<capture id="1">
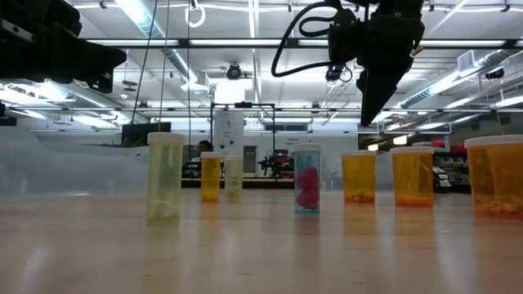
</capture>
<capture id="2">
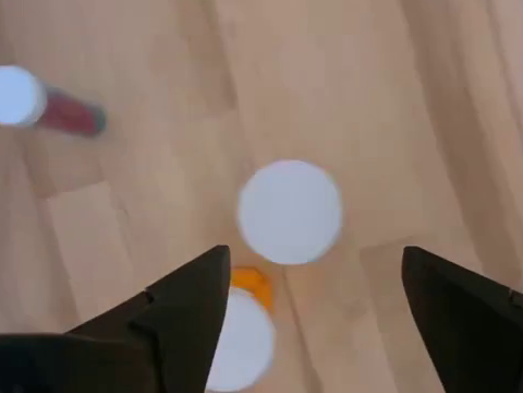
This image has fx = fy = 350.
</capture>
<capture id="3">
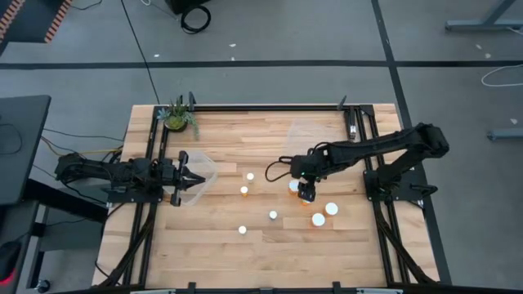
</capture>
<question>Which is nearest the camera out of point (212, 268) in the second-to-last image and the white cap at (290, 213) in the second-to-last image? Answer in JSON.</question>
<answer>{"result": "point (212, 268) in the second-to-last image"}</answer>
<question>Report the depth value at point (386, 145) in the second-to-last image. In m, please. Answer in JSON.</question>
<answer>{"result_m": 0.207}</answer>
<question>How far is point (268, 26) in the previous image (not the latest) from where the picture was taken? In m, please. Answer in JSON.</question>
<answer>{"result_m": 0.212}</answer>
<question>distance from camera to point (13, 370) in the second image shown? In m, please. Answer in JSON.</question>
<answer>{"result_m": 0.036}</answer>
